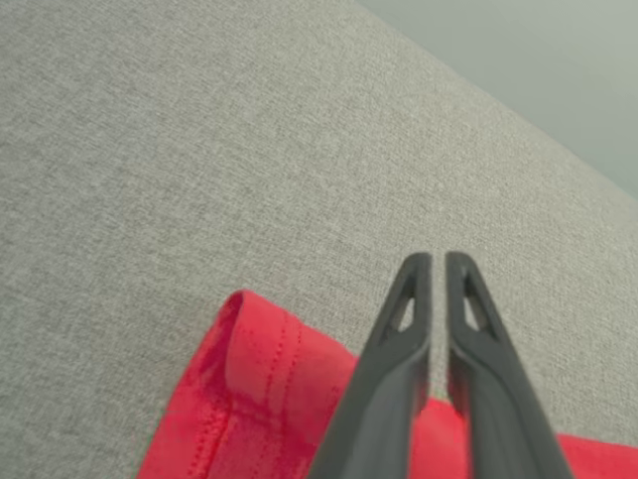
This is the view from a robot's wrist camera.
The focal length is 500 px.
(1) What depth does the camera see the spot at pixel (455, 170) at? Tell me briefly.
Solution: 251 mm, roughly.
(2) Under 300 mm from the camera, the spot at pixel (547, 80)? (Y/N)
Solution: N.
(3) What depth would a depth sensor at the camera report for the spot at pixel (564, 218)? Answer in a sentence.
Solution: The spot at pixel (564, 218) sits about 278 mm away.
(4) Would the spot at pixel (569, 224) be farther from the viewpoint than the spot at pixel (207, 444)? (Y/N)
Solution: Y.
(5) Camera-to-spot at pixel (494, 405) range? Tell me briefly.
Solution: 67 mm.
